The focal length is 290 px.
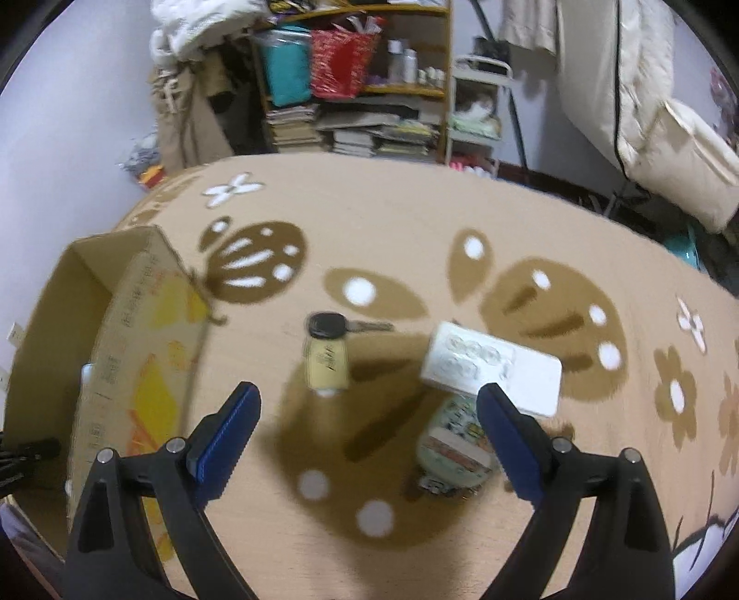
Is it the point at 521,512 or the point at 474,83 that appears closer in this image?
the point at 521,512

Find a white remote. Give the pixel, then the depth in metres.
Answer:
[494,369], 0.188 metres

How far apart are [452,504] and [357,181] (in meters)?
0.368

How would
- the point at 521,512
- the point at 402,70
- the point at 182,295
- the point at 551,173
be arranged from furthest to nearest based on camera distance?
1. the point at 551,173
2. the point at 402,70
3. the point at 182,295
4. the point at 521,512

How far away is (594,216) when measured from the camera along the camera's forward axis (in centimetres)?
32.4

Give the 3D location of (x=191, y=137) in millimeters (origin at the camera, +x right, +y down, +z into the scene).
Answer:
(-704, -680, 830)

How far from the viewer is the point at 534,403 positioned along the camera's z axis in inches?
6.75

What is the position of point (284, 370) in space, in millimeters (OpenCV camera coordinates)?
(-64, 49, 208)

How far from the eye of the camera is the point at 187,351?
0.662 ft

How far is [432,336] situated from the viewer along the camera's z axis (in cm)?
22.2

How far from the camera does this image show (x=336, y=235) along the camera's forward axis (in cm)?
28.9

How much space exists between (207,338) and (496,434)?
237 mm

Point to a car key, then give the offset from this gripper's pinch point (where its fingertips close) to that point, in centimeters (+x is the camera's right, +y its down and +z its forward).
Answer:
(330, 324), offset (-3.1, -2.3, 9.3)

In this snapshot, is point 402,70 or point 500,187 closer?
point 500,187

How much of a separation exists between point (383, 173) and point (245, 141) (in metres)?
1.008

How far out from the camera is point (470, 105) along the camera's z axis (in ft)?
2.524

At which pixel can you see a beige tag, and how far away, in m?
[325,365], 0.208 m

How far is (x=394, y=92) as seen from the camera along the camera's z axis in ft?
2.524

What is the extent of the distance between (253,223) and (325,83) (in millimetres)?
734

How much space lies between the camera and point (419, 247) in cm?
27.5
